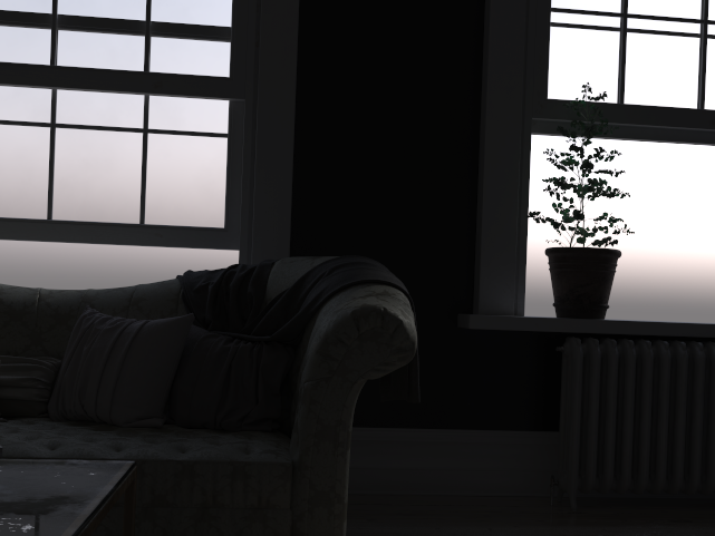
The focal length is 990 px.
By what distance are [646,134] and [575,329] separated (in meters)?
1.11

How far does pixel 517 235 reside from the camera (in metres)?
4.91

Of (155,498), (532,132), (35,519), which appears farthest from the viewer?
(532,132)

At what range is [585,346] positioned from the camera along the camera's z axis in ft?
15.5

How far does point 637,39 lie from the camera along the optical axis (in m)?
5.00

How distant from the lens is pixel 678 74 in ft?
16.5

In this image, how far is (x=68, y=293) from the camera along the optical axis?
14.0 feet

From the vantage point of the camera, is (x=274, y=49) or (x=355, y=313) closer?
(x=355, y=313)

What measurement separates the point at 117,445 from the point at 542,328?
7.20 ft

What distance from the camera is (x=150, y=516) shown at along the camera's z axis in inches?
125

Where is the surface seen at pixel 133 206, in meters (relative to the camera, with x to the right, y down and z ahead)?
(-1.07, -0.29, 4.82)

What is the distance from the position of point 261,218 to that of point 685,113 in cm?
220

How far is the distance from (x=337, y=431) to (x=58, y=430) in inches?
41.4

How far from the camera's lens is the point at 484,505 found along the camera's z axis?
15.3 ft

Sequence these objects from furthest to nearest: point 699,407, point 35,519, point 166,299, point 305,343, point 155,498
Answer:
1. point 699,407
2. point 166,299
3. point 305,343
4. point 155,498
5. point 35,519

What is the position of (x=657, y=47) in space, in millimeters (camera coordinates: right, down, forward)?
(1526, -1122, 5009)

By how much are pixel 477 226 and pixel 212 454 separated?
217 cm

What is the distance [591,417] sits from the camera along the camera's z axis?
15.2 feet

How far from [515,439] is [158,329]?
2031 mm

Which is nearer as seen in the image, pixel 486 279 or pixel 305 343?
pixel 305 343

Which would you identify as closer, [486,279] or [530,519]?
[530,519]

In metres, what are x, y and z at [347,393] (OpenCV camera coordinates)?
(-0.03, 0.41, 3.23)

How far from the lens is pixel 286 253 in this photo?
4.76 meters
